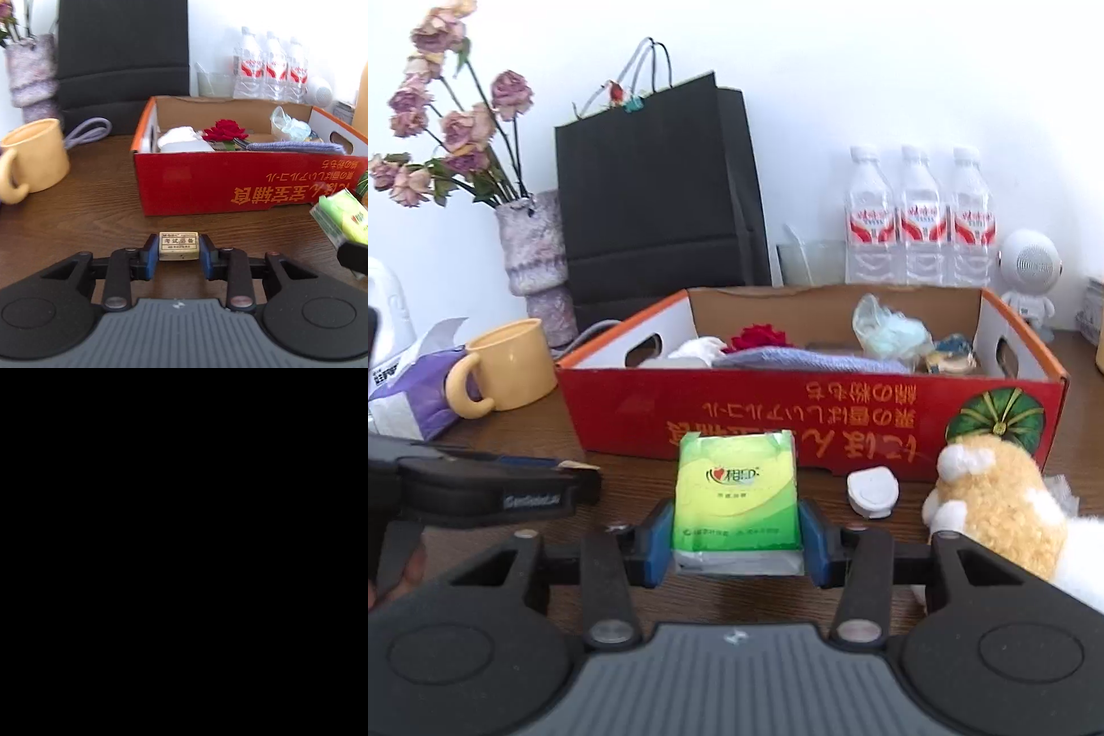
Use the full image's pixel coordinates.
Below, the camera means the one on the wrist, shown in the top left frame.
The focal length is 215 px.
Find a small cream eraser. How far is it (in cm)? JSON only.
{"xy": [178, 245], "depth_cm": 13.6}
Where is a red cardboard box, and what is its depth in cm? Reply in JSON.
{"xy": [210, 183], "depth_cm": 19.0}
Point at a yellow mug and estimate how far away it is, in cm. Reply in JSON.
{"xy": [37, 158], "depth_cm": 23.3}
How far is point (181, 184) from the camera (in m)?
0.189
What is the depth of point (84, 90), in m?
0.357
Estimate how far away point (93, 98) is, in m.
0.368
